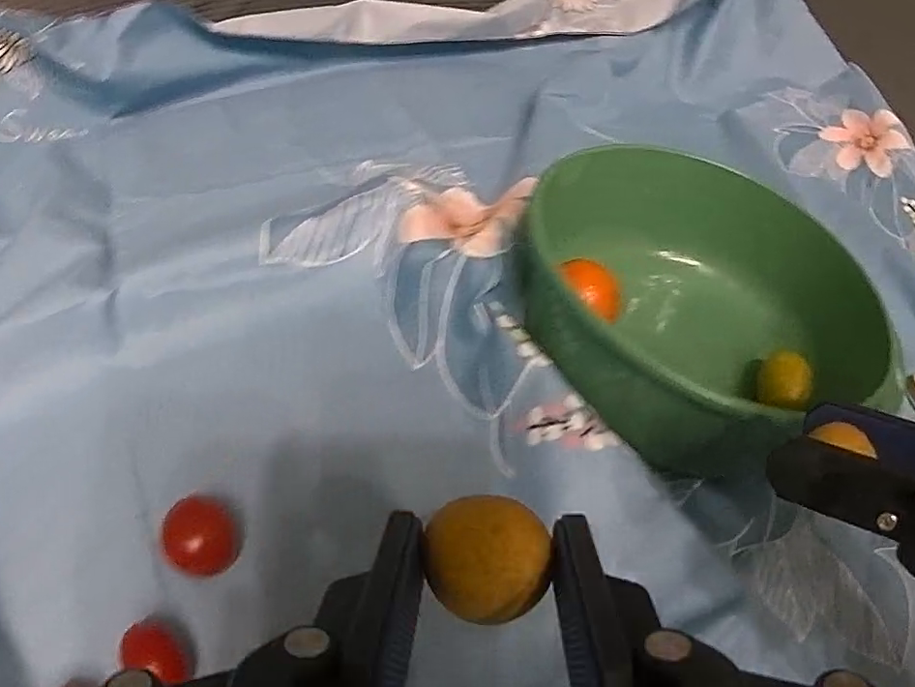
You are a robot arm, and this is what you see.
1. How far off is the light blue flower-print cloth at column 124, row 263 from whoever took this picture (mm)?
The camera is 269 mm from the light blue flower-print cloth at column 124, row 263.
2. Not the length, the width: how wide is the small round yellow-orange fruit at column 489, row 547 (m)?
Just about 0.024 m.
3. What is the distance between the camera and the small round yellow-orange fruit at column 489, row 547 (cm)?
Maybe 10.7 cm.
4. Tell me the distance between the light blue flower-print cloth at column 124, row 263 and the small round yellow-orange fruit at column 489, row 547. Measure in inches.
Around 10.7 in, point to point.
